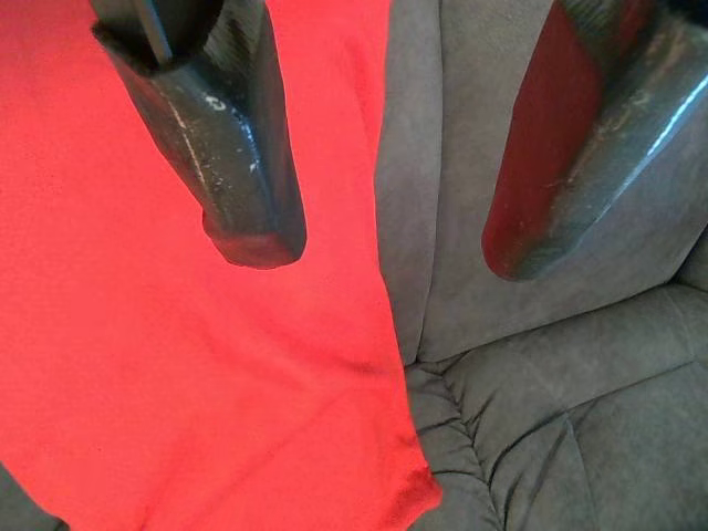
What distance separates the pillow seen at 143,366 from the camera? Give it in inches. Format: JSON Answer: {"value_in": 10.6}
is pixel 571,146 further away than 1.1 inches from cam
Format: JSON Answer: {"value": true}
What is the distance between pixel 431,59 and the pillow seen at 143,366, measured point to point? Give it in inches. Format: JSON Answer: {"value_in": 13.3}
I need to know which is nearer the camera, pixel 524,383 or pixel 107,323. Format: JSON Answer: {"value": "pixel 107,323"}
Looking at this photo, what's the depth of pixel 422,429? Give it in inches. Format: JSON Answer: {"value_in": 23.1}
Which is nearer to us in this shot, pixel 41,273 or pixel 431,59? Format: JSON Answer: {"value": "pixel 41,273"}
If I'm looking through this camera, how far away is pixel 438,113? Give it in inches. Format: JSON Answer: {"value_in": 16.0}
